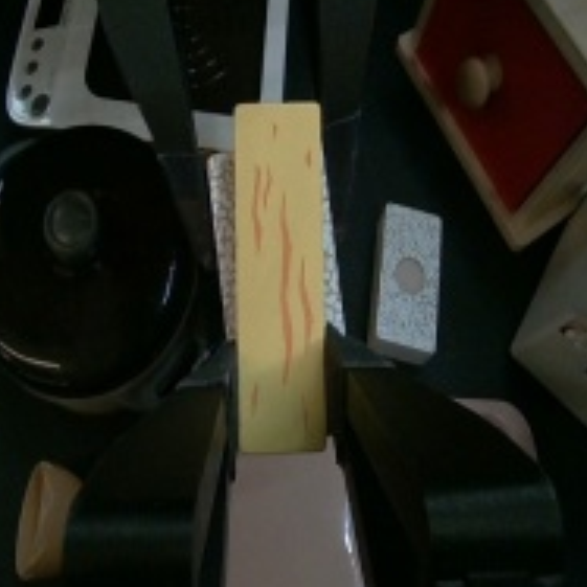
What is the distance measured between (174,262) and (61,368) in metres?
0.061

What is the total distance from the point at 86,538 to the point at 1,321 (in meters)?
0.173

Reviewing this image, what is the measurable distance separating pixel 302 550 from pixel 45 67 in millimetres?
267

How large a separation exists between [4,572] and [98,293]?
12.1cm

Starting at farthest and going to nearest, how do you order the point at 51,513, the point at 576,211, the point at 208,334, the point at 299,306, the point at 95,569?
the point at 576,211 > the point at 208,334 > the point at 51,513 > the point at 299,306 > the point at 95,569

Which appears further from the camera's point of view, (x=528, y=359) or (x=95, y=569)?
(x=528, y=359)

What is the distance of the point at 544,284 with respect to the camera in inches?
12.59

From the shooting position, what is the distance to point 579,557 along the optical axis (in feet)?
0.926

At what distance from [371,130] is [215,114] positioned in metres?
0.117

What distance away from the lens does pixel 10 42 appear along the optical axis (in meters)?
0.332

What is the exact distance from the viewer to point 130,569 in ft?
0.226

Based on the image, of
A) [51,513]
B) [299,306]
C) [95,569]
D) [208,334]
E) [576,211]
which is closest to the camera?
[95,569]

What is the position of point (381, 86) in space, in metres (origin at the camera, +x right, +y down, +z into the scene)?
(0.064, -0.114, 0.368)

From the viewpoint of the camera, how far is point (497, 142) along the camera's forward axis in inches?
12.61

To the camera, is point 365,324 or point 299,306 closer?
point 299,306

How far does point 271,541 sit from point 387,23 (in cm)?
29.8

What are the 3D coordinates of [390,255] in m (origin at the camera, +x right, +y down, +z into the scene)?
(0.058, -0.017, 0.302)

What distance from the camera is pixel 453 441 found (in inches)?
3.43

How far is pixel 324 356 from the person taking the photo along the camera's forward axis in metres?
0.132

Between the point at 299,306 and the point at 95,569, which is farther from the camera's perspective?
the point at 299,306

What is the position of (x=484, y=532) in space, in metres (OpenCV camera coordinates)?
(0.028, 0.026, 0.074)

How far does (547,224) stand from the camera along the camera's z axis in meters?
0.336

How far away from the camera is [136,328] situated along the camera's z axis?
21.8 centimetres
